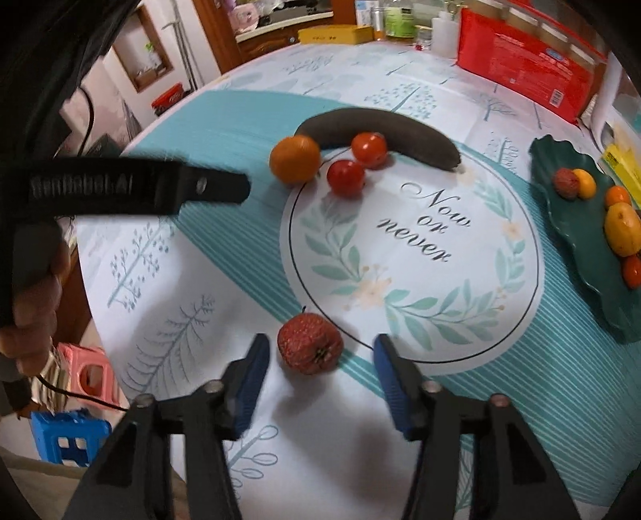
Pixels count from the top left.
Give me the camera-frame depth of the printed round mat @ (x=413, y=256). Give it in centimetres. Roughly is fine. ~14 cm
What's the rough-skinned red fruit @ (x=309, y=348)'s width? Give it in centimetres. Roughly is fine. ~3 cm
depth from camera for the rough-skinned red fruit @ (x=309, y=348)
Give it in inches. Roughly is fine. ~4 in
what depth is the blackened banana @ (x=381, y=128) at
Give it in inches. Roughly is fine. ~7 in
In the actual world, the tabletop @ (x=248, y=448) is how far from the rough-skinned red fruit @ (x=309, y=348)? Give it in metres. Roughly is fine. ~0.08 m
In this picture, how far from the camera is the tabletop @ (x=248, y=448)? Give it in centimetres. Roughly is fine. ~11 cm
